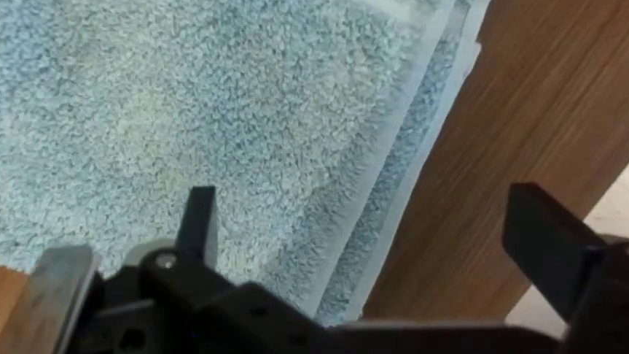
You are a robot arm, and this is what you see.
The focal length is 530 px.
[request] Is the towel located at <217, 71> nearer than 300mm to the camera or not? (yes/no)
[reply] yes
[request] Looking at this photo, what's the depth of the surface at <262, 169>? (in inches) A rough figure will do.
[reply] about 9in
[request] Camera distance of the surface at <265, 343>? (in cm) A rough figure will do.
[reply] about 8cm
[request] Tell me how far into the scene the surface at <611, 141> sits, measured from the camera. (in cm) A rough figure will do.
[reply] about 26cm
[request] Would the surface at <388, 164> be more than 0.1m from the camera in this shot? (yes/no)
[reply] yes
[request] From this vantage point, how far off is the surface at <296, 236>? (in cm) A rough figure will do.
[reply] about 23cm
